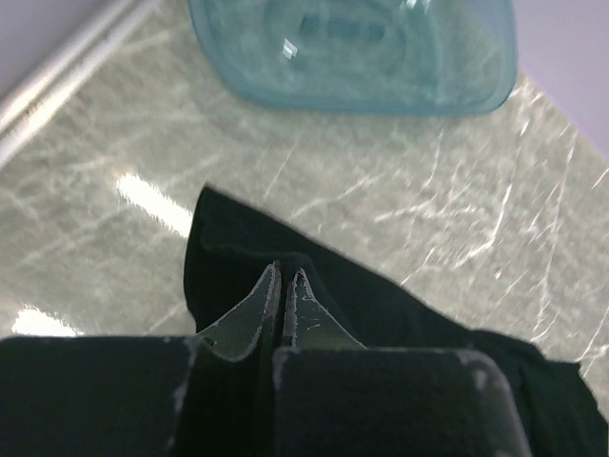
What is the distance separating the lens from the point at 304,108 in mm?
396

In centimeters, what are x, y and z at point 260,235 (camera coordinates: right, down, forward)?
(-4.2, 0.5, 36.5)

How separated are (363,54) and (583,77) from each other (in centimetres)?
32.5

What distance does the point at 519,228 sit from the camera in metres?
0.508

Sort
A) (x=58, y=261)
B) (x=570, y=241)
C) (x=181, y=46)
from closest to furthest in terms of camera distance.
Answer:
(x=58, y=261) → (x=181, y=46) → (x=570, y=241)

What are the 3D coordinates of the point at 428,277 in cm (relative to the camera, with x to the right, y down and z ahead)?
(15.0, 5.6, 44.4)

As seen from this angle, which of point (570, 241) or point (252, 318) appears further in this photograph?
point (570, 241)

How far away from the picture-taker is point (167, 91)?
0.354 m

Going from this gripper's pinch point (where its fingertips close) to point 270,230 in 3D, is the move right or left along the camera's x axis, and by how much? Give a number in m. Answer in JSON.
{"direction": "left", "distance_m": 0.026}

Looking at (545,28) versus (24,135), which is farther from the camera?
(545,28)

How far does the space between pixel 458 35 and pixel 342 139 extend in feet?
0.809

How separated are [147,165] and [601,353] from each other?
666mm

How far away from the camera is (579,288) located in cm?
54.2

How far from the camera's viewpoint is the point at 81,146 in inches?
12.73

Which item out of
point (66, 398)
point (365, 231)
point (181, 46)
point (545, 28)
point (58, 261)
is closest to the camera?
point (66, 398)

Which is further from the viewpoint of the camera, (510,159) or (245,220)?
(510,159)

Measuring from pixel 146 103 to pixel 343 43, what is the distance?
0.764 feet

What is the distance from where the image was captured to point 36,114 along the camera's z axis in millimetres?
317

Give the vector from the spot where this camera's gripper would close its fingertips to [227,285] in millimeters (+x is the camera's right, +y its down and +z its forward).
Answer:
(-64, 33, 199)

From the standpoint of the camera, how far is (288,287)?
119 mm

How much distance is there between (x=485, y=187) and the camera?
49.3cm

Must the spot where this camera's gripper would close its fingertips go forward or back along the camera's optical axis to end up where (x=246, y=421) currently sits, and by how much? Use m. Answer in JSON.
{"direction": "back", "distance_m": 0.089}

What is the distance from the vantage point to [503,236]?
49.6 centimetres

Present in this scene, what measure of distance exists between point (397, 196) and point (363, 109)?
0.108 meters

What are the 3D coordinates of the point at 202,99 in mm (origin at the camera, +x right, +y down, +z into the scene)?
(-100, -130, 366)

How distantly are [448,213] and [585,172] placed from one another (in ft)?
0.946

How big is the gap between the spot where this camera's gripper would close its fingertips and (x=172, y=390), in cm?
11.6
